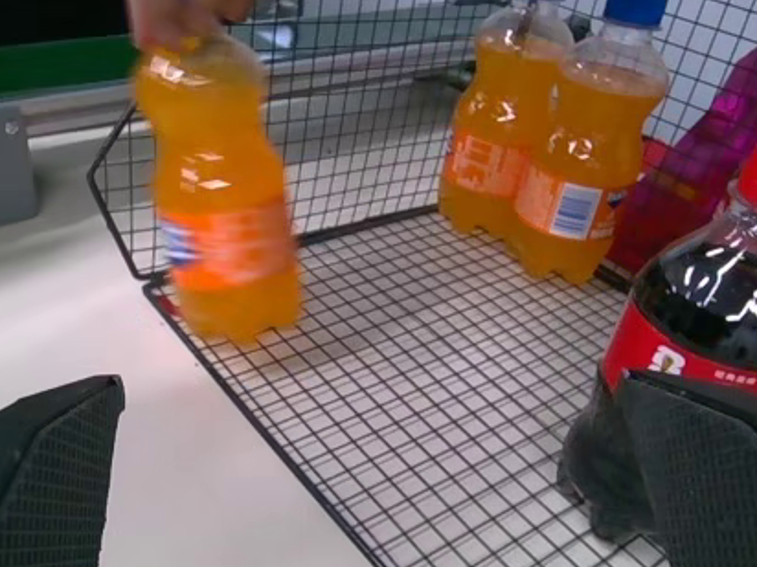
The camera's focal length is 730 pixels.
Tell me the width of the bottle in the real world. [inches] The bottle has a width of 2.3 inches.
Guess the length of the bottle. [inches] In real life, the bottle is about 5.3 inches long.
